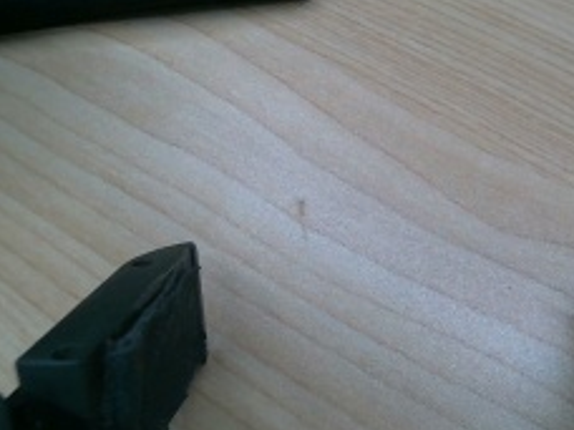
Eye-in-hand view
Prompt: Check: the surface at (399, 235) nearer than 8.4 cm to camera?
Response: No.

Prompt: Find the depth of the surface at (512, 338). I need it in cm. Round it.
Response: ~10 cm.

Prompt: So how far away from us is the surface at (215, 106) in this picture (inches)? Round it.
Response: ~5 in.

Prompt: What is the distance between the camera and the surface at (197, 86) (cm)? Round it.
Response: ~14 cm.

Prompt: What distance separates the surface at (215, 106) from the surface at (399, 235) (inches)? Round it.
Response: ~2 in.

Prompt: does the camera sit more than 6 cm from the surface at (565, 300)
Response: Yes.

